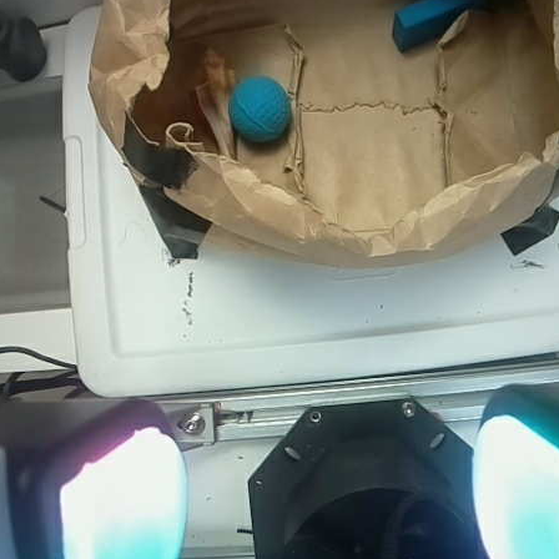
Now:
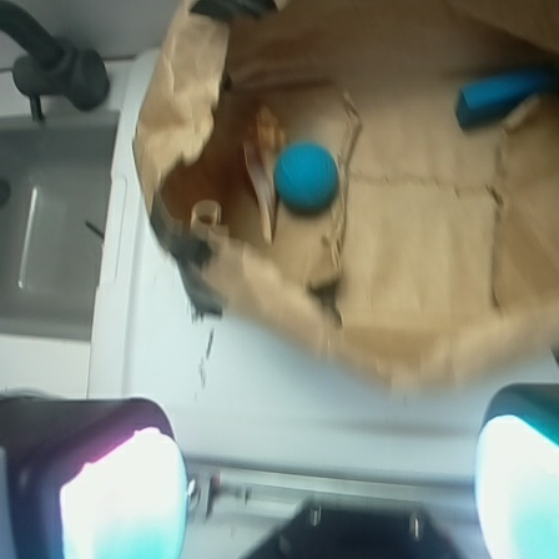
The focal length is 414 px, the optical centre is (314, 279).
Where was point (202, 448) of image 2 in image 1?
[200, 383]
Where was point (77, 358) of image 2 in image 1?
[60, 320]
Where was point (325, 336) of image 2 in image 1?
[306, 224]
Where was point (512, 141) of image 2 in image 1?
[448, 57]
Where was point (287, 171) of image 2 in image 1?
[242, 104]
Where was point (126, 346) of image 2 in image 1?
[106, 303]
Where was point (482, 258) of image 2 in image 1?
[434, 169]
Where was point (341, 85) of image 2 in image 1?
[281, 22]
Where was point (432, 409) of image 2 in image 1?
[407, 314]
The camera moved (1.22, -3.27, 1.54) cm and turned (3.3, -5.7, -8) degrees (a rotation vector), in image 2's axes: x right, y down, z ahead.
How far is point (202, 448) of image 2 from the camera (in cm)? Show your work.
Match in image 1: (200, 383)
Lens distortion: small
Without the rotation = (200, 383) rotated by (-3.3, 5.7, 8) degrees = (227, 392)
Shift in y = 392 − 448 = -56 px
Pixels from centre = 392 − 279 = 113 px
Depth = (focal length × move down − pixels from centre × move ahead) ÷ shift = (414 × (-3.27) − 113 × 1.54) ÷ (-56) = (-1353.78 − 174.02) ÷ (-56) = -1527.8 ÷ (-56) = 27.3 cm
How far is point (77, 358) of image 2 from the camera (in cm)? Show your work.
Match in image 1: (60, 320)
Lens distortion: too large to triangulate
Depth ≈ 30.6 cm
